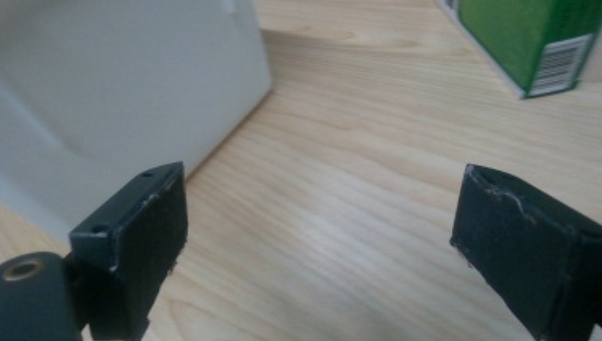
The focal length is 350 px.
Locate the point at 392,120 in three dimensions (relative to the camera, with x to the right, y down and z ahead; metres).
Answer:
(0.053, -0.029, 0.203)

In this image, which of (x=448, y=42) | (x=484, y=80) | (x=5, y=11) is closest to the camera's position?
(x=5, y=11)

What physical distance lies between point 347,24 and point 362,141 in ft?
0.438

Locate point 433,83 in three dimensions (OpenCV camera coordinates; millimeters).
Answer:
(82, -54, 216)

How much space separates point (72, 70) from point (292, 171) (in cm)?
11.1

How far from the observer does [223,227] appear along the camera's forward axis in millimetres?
176

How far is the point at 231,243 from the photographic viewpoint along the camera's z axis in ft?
0.554

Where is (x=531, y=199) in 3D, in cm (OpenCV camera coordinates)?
(4.8, 0.6, 7.4)

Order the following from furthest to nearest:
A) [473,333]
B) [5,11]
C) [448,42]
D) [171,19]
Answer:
[448,42] → [171,19] → [473,333] → [5,11]

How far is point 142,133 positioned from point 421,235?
0.136 m

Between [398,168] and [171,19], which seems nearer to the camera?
[171,19]

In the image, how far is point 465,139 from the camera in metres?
0.184

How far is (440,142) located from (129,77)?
15.5 cm

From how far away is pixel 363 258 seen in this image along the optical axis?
15.2 cm

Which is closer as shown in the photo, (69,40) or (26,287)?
(26,287)

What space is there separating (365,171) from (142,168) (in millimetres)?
113

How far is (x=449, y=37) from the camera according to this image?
0.245m

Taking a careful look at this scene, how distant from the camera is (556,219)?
0.067 m

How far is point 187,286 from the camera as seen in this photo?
0.518 feet

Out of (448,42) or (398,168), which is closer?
(398,168)

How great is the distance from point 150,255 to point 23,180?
90 millimetres

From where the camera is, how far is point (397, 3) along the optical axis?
0.290m

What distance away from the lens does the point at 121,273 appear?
2.49 inches
